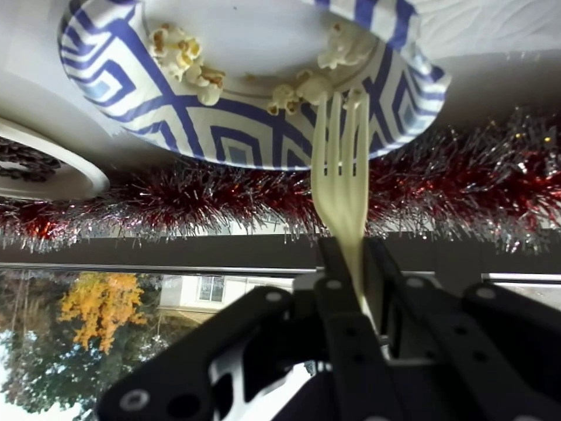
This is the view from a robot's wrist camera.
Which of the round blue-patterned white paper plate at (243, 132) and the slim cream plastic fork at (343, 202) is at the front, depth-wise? slim cream plastic fork
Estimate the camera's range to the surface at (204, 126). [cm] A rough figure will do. 23
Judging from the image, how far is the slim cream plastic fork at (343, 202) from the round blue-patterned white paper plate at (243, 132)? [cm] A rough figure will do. 9
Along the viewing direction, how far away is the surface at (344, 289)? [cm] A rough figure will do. 12
